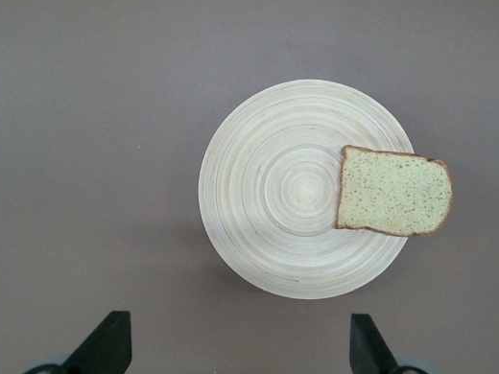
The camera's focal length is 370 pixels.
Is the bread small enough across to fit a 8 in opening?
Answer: Yep
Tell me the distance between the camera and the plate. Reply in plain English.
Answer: Around 20.6 in.
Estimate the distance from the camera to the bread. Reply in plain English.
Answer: That's 19.0 in.
